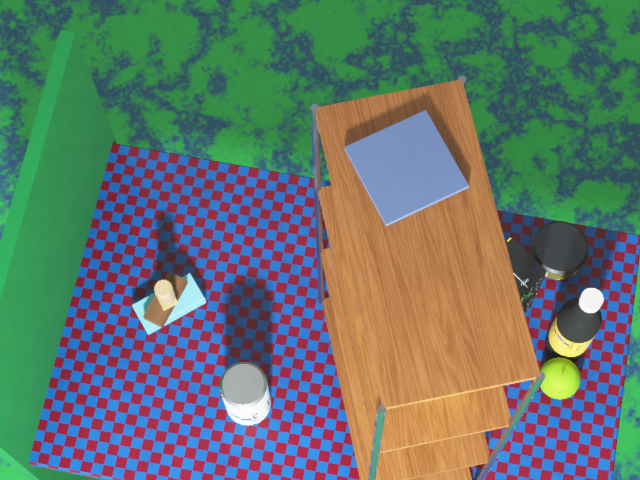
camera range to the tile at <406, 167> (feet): 4.6
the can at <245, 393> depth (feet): 6.2
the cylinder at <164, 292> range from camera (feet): 6.5
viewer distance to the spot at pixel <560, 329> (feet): 6.3
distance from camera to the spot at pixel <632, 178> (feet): 10.2
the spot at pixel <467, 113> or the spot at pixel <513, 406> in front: spot at pixel <467, 113>
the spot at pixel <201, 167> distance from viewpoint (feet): 7.0
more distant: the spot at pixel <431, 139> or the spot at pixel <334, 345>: spot at pixel <334, 345>
